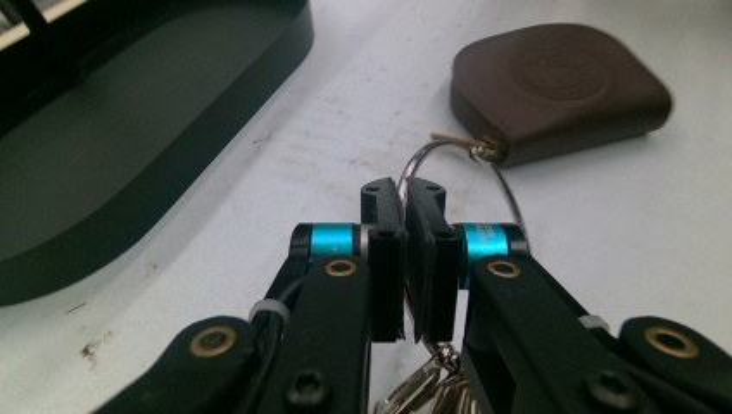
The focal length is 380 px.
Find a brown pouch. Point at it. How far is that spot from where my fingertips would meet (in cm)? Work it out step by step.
Where the fingertips would meet: pixel (398, 231), depth ≈ 11.4 cm
Brown pouch: pixel (558, 92), depth ≈ 19.6 cm
Ahead = object depth - fingertip depth = 19.6 - 11.4 = 8.2 cm
Right of the fingertips ≈ 9.1 cm
Down from the fingertips ≈ -6.8 cm
Total distance = sqrt(ahead^2 + right^2 + down^2) = sqrt(8.2^2 + 9.1^2 + (-6.8)^2) = 14.0 cm
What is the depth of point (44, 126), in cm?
23.3
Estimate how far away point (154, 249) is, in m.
0.181
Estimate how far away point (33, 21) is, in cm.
23.0
